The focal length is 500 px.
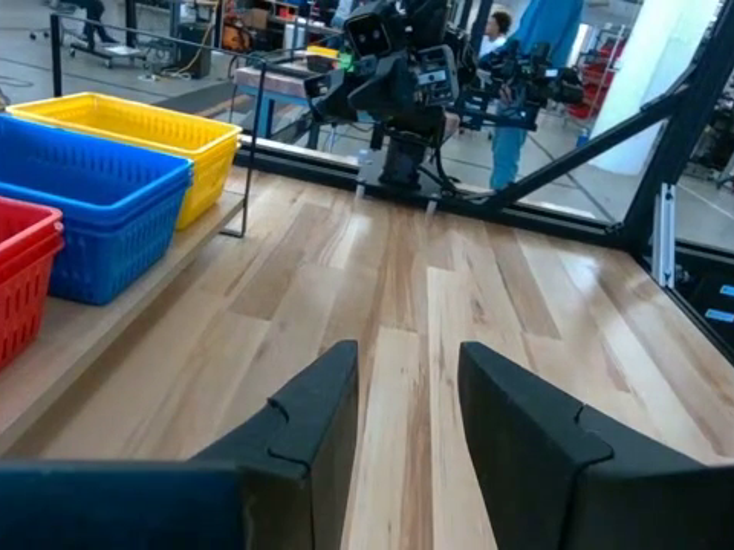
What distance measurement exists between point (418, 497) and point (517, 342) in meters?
0.215

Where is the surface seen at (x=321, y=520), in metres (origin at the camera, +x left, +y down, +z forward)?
(0.006, 0.032, 0.064)

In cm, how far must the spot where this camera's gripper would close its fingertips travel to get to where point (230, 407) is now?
24.1

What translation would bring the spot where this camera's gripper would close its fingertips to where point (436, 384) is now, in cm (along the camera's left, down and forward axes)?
(-4.3, 6.4, 27.2)

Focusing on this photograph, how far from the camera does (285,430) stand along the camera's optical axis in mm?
66

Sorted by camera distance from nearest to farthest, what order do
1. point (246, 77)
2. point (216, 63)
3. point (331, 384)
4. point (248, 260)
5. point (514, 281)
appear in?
1. point (331, 384)
2. point (248, 260)
3. point (514, 281)
4. point (246, 77)
5. point (216, 63)

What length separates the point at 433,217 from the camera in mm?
715

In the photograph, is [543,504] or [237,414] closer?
[543,504]

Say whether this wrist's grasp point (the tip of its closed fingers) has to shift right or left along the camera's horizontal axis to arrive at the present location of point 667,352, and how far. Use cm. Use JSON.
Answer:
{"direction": "right", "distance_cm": 29.3}

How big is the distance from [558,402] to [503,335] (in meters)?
0.403

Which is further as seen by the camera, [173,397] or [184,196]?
[184,196]

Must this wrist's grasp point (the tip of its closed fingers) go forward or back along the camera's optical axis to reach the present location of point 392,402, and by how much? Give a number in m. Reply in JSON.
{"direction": "forward", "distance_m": 0.243}

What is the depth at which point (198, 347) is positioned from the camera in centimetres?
36.4

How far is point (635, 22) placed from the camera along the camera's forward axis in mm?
3419

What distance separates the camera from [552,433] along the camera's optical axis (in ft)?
0.215

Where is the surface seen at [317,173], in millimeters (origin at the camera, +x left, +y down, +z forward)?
(75, -154, 753)

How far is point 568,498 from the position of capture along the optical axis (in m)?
0.061

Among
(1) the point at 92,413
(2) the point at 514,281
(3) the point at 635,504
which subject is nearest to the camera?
(3) the point at 635,504

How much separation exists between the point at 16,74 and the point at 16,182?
4.424m

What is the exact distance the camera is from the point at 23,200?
25.5 cm

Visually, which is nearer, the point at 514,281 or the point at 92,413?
the point at 92,413

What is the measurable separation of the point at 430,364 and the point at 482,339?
0.242 feet

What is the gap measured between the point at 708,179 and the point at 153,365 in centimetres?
573.6

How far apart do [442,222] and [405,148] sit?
121mm

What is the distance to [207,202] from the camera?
45.1 cm

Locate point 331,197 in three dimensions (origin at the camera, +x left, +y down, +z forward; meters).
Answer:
(0.051, -0.110, 0.709)

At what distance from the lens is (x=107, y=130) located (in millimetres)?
474
